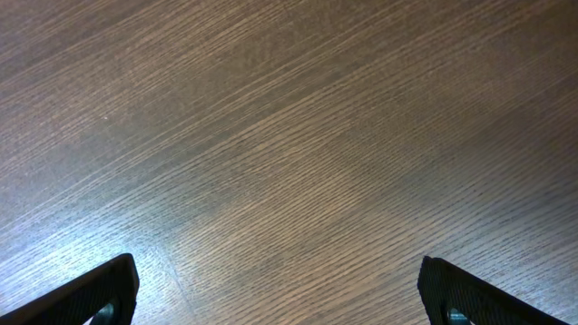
**Could you tell me how far apart the surface at (x=181, y=235) and the surface at (x=560, y=279) really are (centimeters)?**
The surface at (x=181, y=235) and the surface at (x=560, y=279) sit about 26.5 cm from each other.

**Distance of the surface at (x=299, y=299) relative to the surface at (x=437, y=117) (centimeters)?**
Going straight from the surface at (x=437, y=117) to the surface at (x=299, y=299) covers 16.2 cm.

**need distance the surface at (x=31, y=290) to the surface at (x=328, y=161)
Give it in centimeters.**
Straight-line distance, the surface at (x=31, y=290) to the surface at (x=328, y=161): 24.5 cm.

**Less than 52 cm from the camera: is that where the surface at (x=155, y=51) is? Return a boolean.**
true

**Can you tell how far the surface at (x=31, y=290) is from the camera (centimeters)?**
The range from the camera to the surface at (x=31, y=290) is 22.1 cm.

**Checking: how far is the surface at (x=181, y=235) from my camera right now (centimeters)?**
In this image, the depth of the surface at (x=181, y=235) is roughly 21.6 cm.

**depth from camera for the surface at (x=299, y=299)
Give it in centimeters.**
The surface at (x=299, y=299) appears at a camera distance of 20.9 cm.

